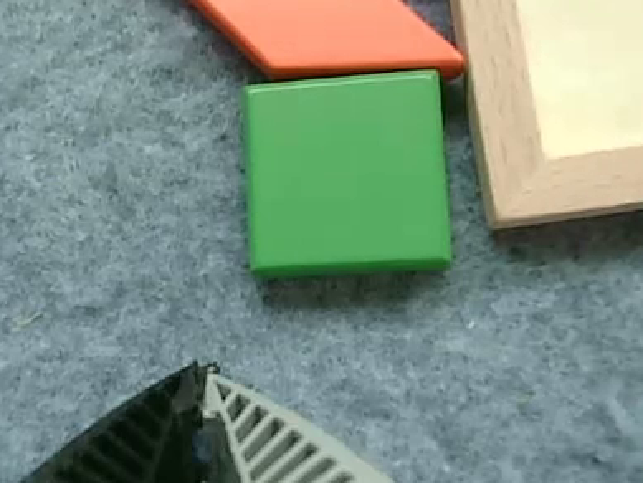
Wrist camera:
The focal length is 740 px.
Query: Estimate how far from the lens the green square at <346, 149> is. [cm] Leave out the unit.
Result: 13.0
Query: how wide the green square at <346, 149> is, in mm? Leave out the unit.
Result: 34
